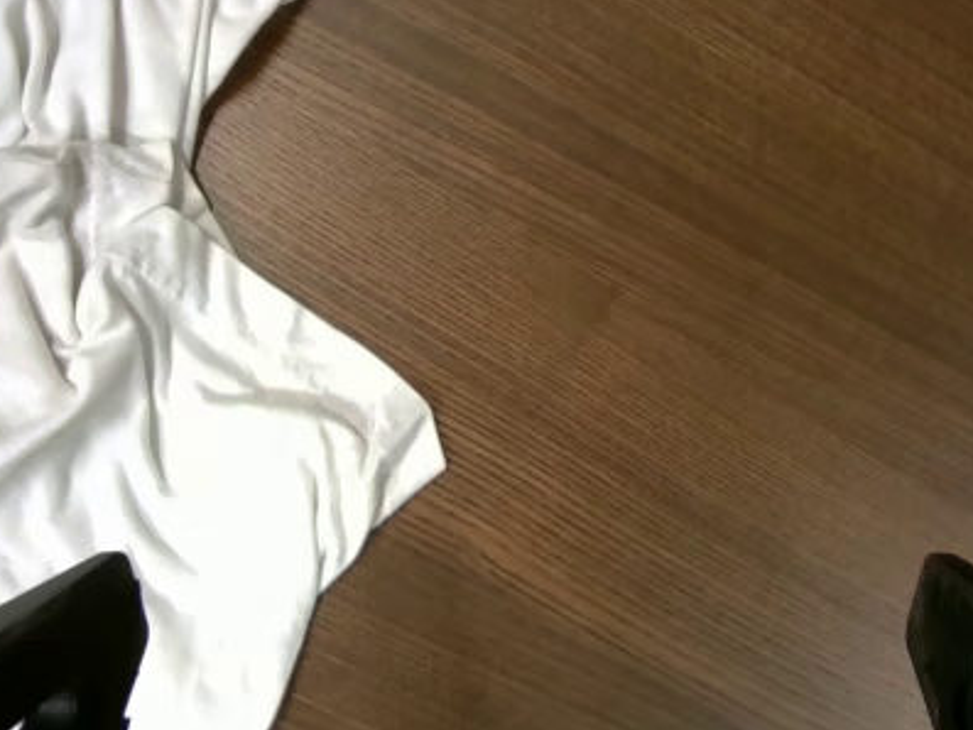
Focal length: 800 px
Work out how far left or right the large white shirt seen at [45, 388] is from the claw. [millimeters] Answer in JSON. Positive means right.
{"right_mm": -133}

How far past the fingertips, in the pointing direction, is the large white shirt in millimeters? Answer in JSON.
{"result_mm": 115}

